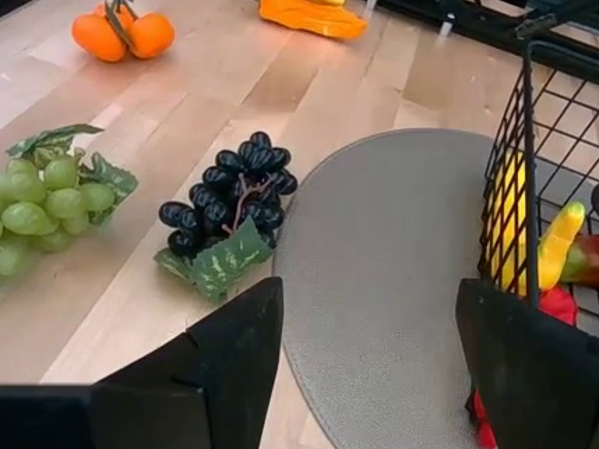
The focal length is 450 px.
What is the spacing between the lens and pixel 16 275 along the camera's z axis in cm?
28.2

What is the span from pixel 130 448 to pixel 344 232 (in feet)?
0.999

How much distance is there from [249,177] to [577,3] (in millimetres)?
521

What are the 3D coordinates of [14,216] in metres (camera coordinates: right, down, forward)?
(-0.151, -0.004, 0.248)

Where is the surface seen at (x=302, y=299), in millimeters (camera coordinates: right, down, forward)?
(2, 50, 301)

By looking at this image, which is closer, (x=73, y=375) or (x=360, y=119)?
(x=73, y=375)

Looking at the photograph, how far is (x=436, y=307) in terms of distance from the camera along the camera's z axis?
1.037 feet

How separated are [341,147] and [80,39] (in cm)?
24.6

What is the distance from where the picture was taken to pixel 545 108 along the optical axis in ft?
1.730

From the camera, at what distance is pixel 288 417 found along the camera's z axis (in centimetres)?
25.8

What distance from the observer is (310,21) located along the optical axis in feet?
1.682

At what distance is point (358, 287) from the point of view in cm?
31.5

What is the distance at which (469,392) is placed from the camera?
0.914ft

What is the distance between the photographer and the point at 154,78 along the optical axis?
0.425 metres

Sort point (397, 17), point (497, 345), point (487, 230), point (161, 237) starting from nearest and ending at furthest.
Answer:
point (497, 345)
point (161, 237)
point (487, 230)
point (397, 17)

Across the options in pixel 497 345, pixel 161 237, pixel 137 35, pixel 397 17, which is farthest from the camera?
pixel 397 17

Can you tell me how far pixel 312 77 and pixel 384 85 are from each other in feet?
0.266

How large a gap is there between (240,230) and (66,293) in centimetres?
11.3

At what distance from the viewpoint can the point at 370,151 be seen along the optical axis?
1.358 ft

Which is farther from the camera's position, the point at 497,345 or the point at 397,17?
the point at 397,17

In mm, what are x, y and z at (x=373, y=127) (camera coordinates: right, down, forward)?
(73, -95, 439)

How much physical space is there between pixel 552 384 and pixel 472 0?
2.238 ft

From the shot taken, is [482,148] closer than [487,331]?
No
